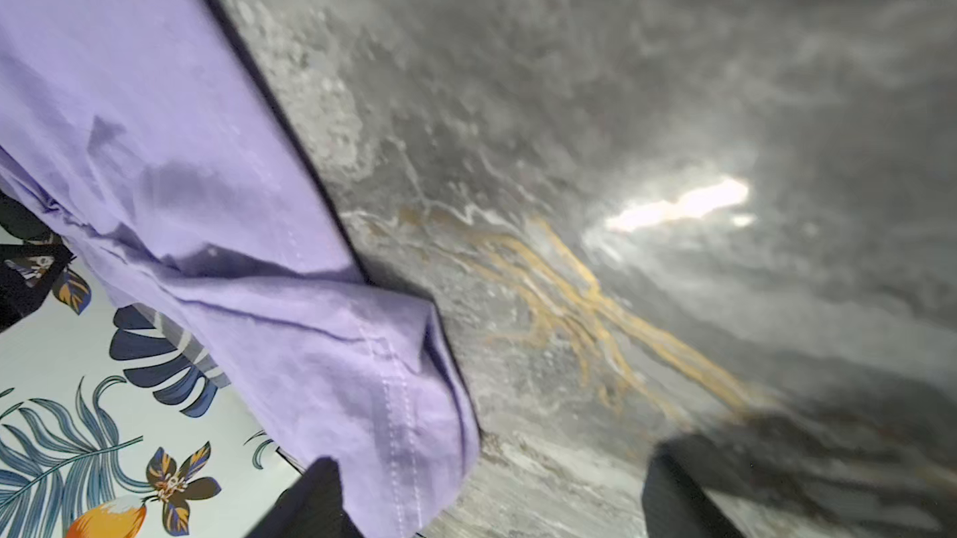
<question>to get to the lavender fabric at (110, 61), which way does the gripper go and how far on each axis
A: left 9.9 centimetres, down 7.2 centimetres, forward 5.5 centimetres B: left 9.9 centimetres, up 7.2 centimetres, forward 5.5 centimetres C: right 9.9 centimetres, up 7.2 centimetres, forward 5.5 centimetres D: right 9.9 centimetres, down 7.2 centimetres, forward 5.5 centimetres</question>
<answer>B: left 9.9 centimetres, up 7.2 centimetres, forward 5.5 centimetres</answer>
